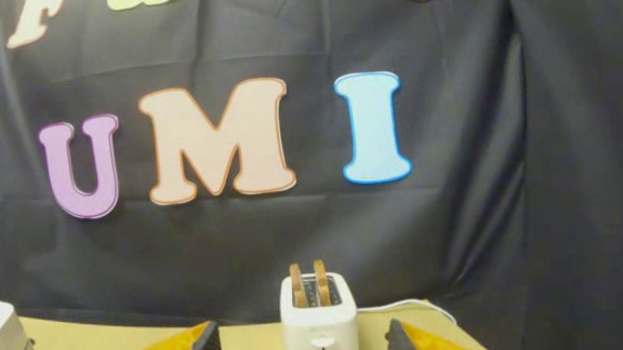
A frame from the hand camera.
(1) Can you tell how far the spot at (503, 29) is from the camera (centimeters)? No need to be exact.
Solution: It's roughly 87 cm from the lens.
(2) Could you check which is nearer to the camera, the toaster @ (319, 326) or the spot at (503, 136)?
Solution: The toaster @ (319, 326) sits closer.
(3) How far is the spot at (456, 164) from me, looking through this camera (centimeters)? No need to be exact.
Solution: The spot at (456, 164) sits about 84 cm away.
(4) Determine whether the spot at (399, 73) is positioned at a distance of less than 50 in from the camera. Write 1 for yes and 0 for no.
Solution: 1
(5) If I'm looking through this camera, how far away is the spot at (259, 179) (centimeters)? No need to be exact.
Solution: Looks like 83 cm.
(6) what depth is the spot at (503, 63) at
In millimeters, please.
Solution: Maybe 883 mm.
